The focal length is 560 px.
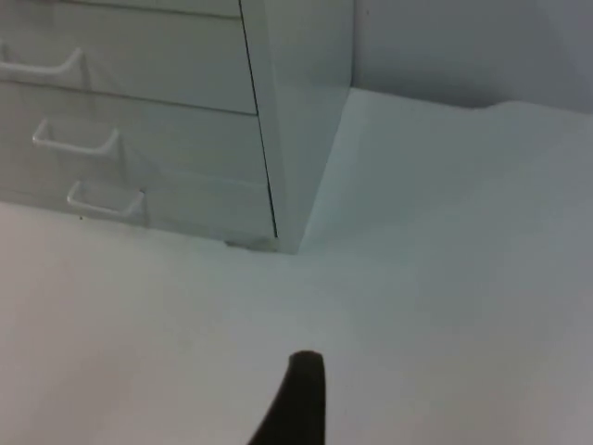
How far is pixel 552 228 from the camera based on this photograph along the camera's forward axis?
544 mm

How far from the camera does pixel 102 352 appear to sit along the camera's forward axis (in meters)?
0.494

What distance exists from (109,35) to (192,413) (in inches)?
11.35

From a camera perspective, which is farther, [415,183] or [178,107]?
[415,183]

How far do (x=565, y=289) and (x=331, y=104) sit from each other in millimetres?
283

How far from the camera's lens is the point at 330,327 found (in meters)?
0.495

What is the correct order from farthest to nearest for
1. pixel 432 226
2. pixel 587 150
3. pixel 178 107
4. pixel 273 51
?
pixel 587 150 > pixel 432 226 > pixel 178 107 > pixel 273 51

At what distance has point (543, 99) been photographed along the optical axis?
2.101 feet

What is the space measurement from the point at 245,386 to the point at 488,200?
0.302 m

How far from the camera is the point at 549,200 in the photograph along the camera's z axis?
0.564 metres

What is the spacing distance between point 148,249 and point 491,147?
37.5 centimetres

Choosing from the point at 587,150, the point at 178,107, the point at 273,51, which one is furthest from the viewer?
the point at 587,150

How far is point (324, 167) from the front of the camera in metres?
0.601

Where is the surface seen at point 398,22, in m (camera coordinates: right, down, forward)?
(0.112, -0.234, 0.615)

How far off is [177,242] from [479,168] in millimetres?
321

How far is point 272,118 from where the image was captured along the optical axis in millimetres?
399

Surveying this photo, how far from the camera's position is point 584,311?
0.491 meters

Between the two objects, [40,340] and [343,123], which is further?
[343,123]

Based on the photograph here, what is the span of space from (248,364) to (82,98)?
0.818 ft

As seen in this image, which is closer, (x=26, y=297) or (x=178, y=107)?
(x=178, y=107)

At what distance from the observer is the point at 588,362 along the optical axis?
1.519ft

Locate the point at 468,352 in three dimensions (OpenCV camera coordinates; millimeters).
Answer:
(144, 95, 474)

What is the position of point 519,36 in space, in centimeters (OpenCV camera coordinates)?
(23.2, -21.0, 59.1)
